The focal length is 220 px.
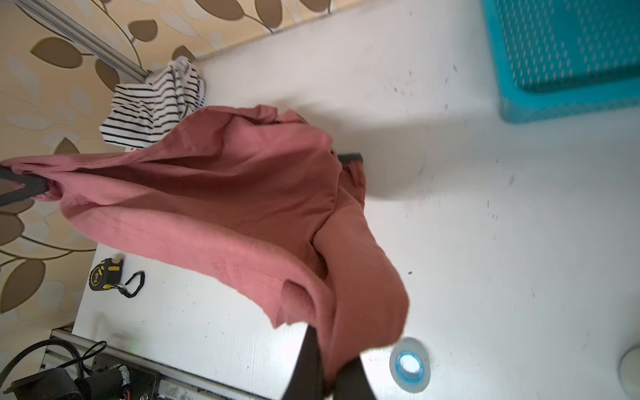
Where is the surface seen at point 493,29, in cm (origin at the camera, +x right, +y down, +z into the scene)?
(19.4, -18.2, 26.1)

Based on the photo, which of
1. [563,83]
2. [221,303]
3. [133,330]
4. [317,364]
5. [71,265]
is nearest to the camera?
[317,364]

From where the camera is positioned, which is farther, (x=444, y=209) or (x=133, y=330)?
(x=133, y=330)

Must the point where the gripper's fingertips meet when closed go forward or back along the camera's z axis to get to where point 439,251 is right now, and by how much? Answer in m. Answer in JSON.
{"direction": "forward", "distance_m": 0.220}

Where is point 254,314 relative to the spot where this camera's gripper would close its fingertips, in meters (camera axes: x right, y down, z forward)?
(-0.126, 0.145, 0.297)

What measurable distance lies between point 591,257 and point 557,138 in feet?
0.473

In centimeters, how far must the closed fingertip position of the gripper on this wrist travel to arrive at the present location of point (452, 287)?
27.3

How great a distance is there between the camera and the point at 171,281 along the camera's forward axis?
0.479 metres

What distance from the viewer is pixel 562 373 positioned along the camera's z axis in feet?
0.806

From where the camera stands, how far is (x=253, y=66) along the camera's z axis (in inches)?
21.47

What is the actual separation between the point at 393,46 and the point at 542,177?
1.032 ft

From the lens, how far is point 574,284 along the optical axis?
25.9 cm

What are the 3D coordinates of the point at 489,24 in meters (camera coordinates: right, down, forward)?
(0.192, -0.191, 0.265)

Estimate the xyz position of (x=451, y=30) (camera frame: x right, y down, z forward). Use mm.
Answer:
(216, -268, 388)

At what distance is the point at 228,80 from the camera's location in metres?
0.567

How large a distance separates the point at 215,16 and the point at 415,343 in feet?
2.544

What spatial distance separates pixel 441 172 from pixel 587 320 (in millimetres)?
220

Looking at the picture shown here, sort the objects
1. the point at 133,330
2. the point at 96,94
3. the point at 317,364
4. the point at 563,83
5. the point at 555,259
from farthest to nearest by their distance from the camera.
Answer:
the point at 96,94
the point at 133,330
the point at 563,83
the point at 555,259
the point at 317,364

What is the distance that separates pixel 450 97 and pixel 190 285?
1.922ft

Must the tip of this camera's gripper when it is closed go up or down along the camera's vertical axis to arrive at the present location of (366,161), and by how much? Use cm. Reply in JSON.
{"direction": "up", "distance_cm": 10.5}

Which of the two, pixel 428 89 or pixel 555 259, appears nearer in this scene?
pixel 555 259

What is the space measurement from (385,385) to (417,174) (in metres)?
0.280

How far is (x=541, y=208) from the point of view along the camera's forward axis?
0.287m

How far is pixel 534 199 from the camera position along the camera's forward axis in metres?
0.291

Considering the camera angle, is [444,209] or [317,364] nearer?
[317,364]

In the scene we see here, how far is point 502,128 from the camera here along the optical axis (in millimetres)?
323

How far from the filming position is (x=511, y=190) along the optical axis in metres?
0.302
